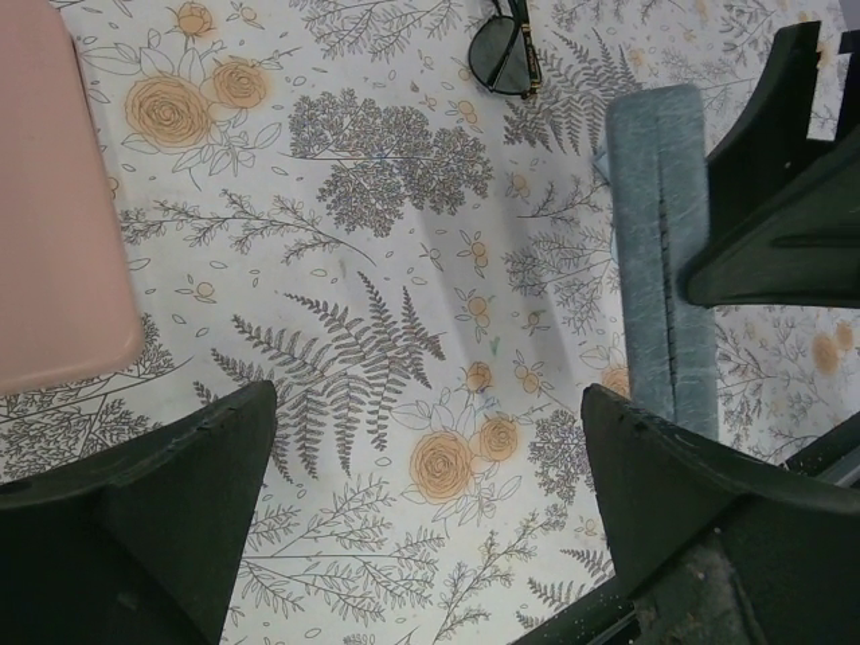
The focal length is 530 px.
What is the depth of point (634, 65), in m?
0.424
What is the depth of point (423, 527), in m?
0.292
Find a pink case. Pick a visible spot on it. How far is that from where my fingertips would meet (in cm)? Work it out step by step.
Where the fingertips would meet: at (425, 395), depth ≈ 14.9 cm
Pink case: at (70, 321), depth ≈ 20.8 cm
Forward = object depth - fingertip depth = 20.8 - 14.9 = 5.9 cm
Right of the fingertips ≈ -14.3 cm
Down from the fingertips ≈ -2.2 cm
Distance = √(forward² + right² + down²) = √(5.9² + (-14.3)² + (-2.2)²) = 15.6 cm
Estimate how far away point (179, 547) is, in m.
0.095
